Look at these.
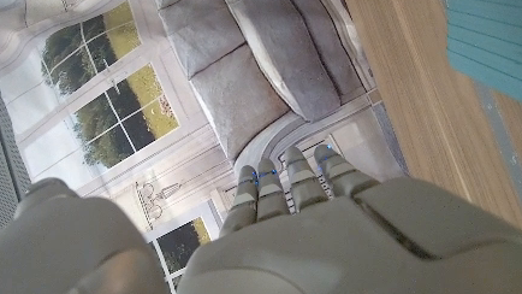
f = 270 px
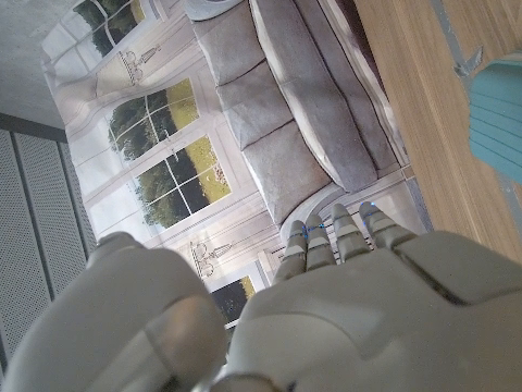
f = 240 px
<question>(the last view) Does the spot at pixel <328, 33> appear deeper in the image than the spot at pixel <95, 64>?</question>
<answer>No.</answer>
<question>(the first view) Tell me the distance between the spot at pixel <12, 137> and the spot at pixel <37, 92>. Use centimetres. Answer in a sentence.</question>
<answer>I get 99.5 centimeters.</answer>
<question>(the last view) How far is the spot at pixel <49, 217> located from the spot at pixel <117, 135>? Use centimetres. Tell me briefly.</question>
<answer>94.5 centimeters or so.</answer>
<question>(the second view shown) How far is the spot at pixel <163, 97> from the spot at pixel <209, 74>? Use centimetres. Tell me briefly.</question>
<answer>Approximately 13.9 centimeters.</answer>
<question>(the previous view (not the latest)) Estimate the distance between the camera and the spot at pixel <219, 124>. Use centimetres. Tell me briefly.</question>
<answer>Around 59.5 centimeters.</answer>
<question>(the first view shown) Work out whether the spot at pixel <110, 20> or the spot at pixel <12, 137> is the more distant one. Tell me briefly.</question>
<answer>The spot at pixel <12, 137>, by depth.</answer>
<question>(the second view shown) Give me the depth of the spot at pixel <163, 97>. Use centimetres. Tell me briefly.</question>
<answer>70.3 centimeters.</answer>
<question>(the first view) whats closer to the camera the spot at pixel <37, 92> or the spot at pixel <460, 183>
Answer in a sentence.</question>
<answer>The spot at pixel <460, 183> is the nearer one.</answer>
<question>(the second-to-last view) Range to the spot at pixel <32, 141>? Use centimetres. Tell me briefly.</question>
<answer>Around 63.6 centimeters.</answer>
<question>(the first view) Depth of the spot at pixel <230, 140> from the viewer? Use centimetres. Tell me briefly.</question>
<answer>Depth: 59.7 centimeters.</answer>
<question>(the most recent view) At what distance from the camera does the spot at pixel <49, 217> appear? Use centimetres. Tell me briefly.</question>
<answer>Depth: 133.3 centimeters.</answer>
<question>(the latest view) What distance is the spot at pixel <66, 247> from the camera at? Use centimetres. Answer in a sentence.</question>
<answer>It's roughly 135.2 centimeters from the lens.</answer>
